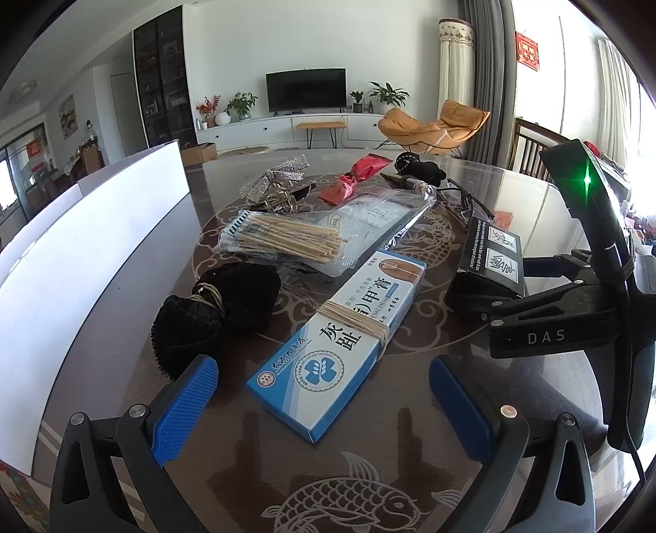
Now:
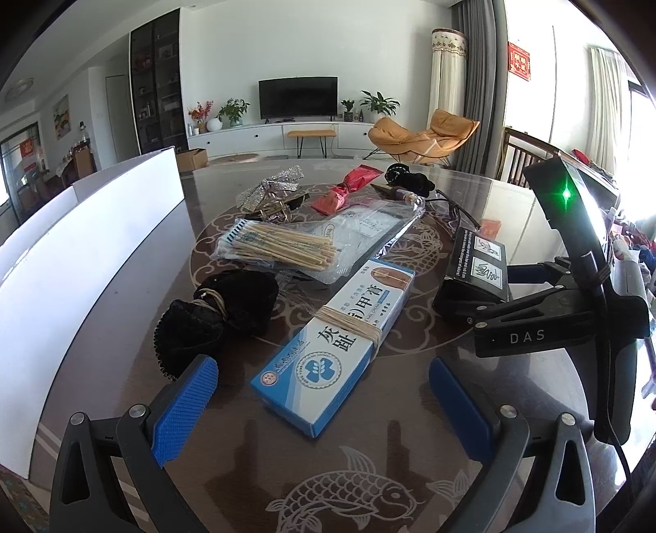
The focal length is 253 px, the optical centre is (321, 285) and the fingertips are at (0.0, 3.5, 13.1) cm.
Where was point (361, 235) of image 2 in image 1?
[369, 225]
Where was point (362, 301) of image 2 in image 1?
[369, 295]
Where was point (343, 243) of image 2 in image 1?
[350, 234]
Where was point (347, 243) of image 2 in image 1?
[353, 233]
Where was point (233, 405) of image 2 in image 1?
[234, 404]
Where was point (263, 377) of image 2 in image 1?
[260, 378]
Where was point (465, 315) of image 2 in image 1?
[479, 311]
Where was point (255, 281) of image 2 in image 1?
[254, 274]
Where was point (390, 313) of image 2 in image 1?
[399, 309]
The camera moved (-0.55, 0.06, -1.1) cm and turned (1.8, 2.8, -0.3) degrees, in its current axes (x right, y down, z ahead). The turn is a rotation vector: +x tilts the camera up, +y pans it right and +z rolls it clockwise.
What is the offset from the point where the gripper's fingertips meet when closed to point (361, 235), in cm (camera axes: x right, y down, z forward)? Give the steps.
In image 1: (369, 225)
Lens distortion: small
Corrected for the turn = (369, 225) rotated by (-1.8, -2.8, 0.3) degrees = (356, 234)
Parallax in x = 356 - 361 = -5 px, too small to triangulate
Depth by eye: about 26.2 cm
Right of the camera = (x - centre x) * depth / focal length = (361 - 321) * 26.2 / 253 = 4.1 cm
Down from the camera = (y - centre y) * depth / focal length = (235 - 285) * 26.2 / 253 = -5.2 cm
From the fingertips = (right, down, depth) - fingertips = (4.1, -5.2, 26.2) - (0.0, 3.5, 13.1) = (4.1, -8.7, 13.1) cm
If I closed now, would that point be between the fingertips? no
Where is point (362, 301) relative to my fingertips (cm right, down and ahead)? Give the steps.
In image 1: (369, 295)
Lens distortion: small
Corrected for the turn = (369, 295) rotated by (-1.8, -2.8, 0.3) degrees = (356, 303)
Parallax in x = 356 - 362 = -6 px, too small to triangulate
Depth by eye: about 17.0 cm
Right of the camera = (x - centre x) * depth / focal length = (362 - 321) * 17.0 / 253 = 2.8 cm
Down from the camera = (y - centre y) * depth / focal length = (301 - 285) * 17.0 / 253 = 1.1 cm
From the fingertips = (right, down, depth) - fingertips = (2.8, 1.1, 17.0) - (0.0, 3.5, 13.1) = (2.8, -2.4, 3.9) cm
If I closed now, would that point be between the fingertips? no
